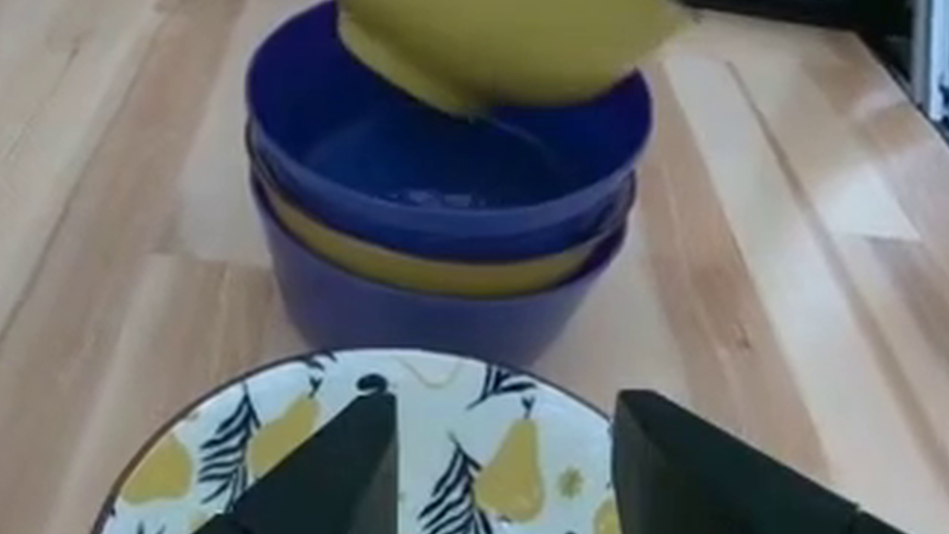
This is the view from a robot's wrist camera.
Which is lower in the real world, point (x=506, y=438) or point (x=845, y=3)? Point (x=845, y=3) is lower.
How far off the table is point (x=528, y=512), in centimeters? Its height is 3.4 cm.
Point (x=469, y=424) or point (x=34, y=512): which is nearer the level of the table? Point (x=34, y=512) is lower.
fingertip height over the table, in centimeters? The drop is 12.8 cm.
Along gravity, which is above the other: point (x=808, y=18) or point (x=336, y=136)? It's point (x=336, y=136).
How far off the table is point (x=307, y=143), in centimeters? It's 5.4 cm up.
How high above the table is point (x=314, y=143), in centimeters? Its height is 5.3 cm.
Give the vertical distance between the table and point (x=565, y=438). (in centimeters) Its height is 5.2 cm.
